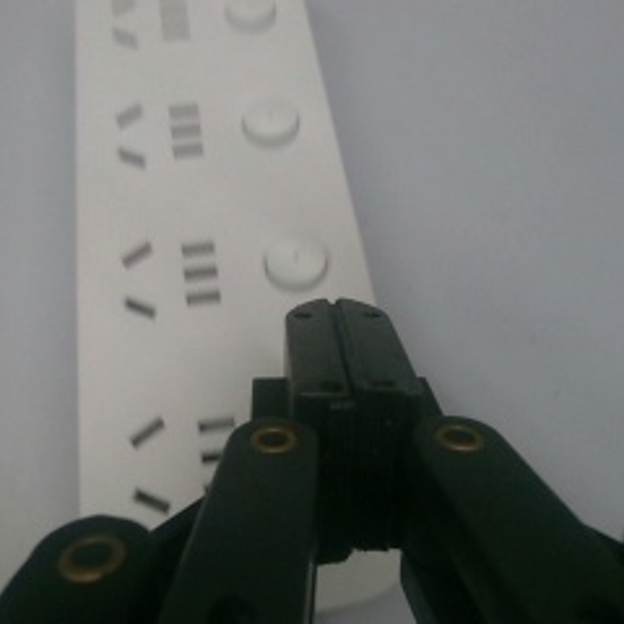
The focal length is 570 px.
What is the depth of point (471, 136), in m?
0.187
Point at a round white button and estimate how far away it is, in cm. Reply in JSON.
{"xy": [295, 256], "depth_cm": 13.0}
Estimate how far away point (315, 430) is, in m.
0.074
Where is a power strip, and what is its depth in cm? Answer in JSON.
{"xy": [222, 240], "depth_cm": 13.2}
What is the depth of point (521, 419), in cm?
14.9
